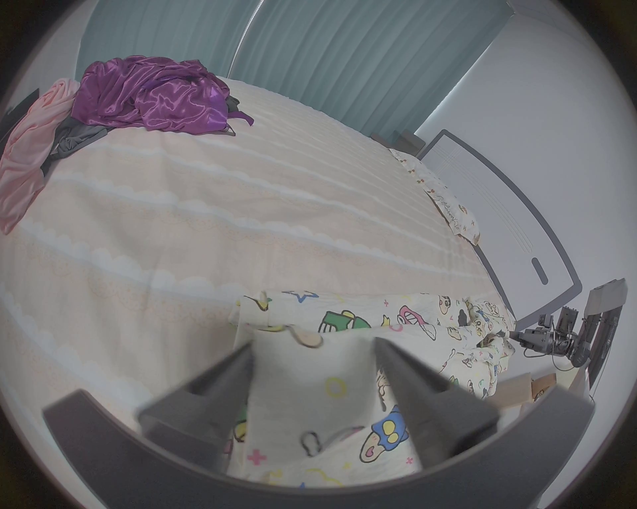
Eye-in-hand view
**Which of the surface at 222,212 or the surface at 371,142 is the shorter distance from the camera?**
The surface at 222,212

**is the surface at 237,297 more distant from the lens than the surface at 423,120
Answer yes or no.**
No

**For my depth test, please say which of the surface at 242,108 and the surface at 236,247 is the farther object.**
The surface at 242,108

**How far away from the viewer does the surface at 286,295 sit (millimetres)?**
118 mm

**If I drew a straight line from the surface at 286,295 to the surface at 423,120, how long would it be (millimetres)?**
1992 mm

